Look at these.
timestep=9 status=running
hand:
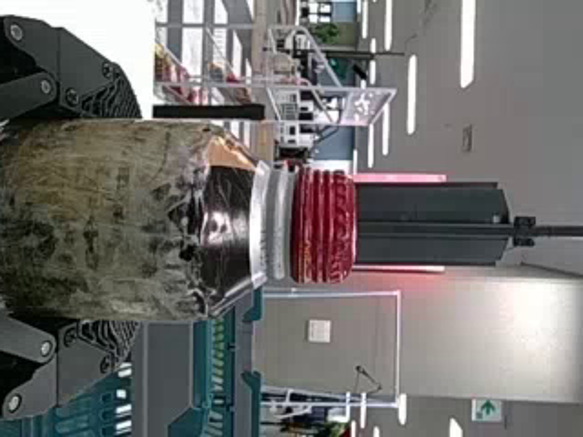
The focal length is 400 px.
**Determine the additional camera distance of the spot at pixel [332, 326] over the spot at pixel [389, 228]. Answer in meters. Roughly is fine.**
0.8 meters

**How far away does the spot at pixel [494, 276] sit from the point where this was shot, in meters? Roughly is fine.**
2.3 meters

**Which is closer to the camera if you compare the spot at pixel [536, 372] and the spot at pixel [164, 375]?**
The spot at pixel [164, 375]

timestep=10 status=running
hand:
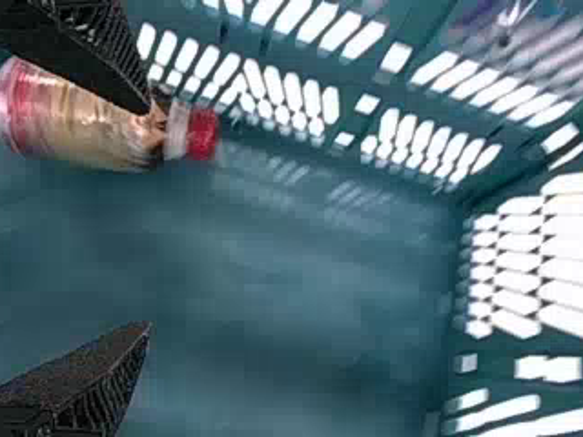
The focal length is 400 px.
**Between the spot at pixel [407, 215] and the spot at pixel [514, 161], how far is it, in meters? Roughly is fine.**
0.1 meters

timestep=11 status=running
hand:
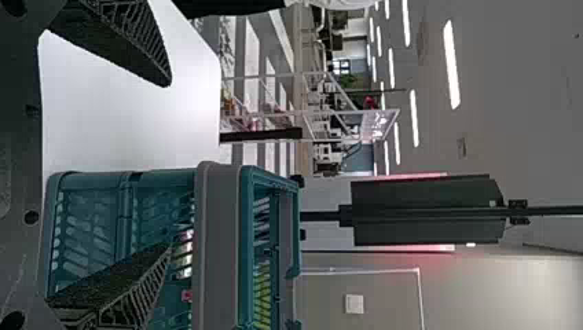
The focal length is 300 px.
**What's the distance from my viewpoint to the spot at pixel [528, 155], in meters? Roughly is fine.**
2.6 meters

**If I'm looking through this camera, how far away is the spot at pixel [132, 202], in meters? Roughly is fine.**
0.3 meters

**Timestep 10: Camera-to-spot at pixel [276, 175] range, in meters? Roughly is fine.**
0.3 meters

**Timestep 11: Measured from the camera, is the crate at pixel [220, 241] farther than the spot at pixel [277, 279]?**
No

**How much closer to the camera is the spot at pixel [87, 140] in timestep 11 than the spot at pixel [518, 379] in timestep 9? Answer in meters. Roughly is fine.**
1.8 meters

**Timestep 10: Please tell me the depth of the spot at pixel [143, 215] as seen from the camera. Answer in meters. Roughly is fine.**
0.3 meters

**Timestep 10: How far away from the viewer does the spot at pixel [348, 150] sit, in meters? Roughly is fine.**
0.3 meters

